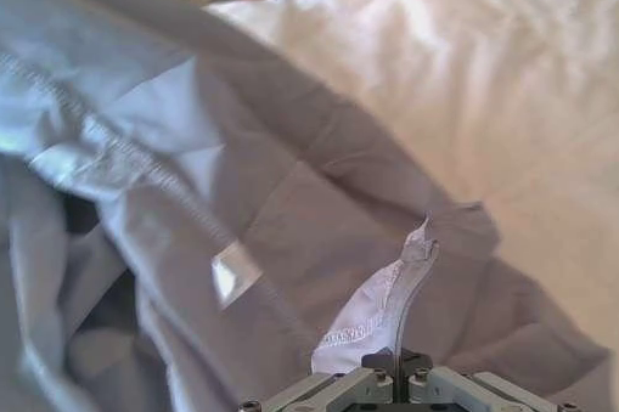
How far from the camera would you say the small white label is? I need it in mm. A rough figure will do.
274 mm
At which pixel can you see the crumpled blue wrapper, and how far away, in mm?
not in the image
